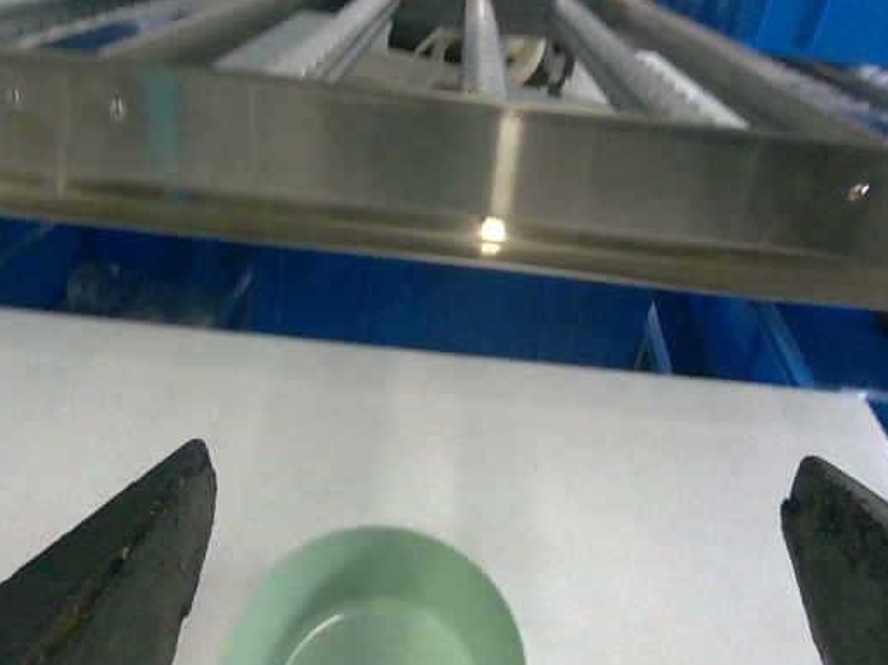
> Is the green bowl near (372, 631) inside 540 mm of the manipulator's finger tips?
Yes
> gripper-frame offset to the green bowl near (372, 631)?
Left by 43 mm, down by 222 mm, forward by 127 mm
